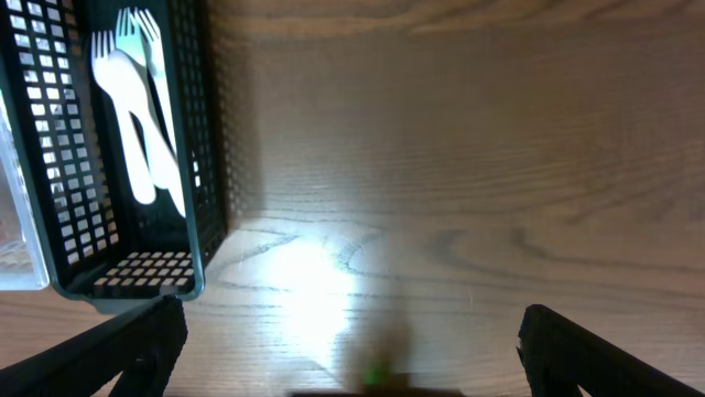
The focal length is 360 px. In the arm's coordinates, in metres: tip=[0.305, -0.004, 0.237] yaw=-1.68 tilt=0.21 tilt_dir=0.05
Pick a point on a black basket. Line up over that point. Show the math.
Black basket: at (126, 251)
Spot straight below the gripper: (360, 176)
Error right in the image ≈ -0.231 m
Error up in the image ≈ -0.076 m
Image right, in the arm's axes = (cos(yaw), sin(yaw)) = (cos(-1.68), sin(-1.68)) = (-0.109, -0.994)
Image up, in the arm's axes = (-sin(yaw), cos(yaw)) = (0.994, -0.109)
Move = error right · image right + error up · image up = -0.231 · (-0.109, -0.994) + (-0.076) · (0.994, -0.109) = (-0.050, 0.238) m
New position = tip + move = (0.305, -0.004) + (-0.050, 0.238) = (0.255, 0.234) m
Distance to move = √((-0.050)² + 0.238²) = 0.243 m
Lined up already (within 0.02 m)? 0.243 ≥ 0.02, so no
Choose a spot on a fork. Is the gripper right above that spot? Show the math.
Fork: at (101, 40)
Spot straight below the gripper: (360, 176)
Error right in the image ≈ -0.229 m
Error up in the image ≈ 0.121 m
Image right, in the arm's axes = (cos(yaw), sin(yaw)) = (cos(-1.68), sin(-1.68)) = (-0.109, -0.994)
Image up, in the arm's axes = (-sin(yaw), cos(yaw)) = (0.994, -0.109)
Move = error right · image right + error up · image up = -0.229 · (-0.109, -0.994) + 0.121 · (0.994, -0.109) = (0.145, 0.214) m
New position = tip + move = (0.305, -0.004) + (0.145, 0.214) = (0.450, 0.210) m
Distance to move = √(0.145² + 0.214²) = 0.258 m
Lined up (within 0.02 m)? 0.258 ≥ 0.02, so no
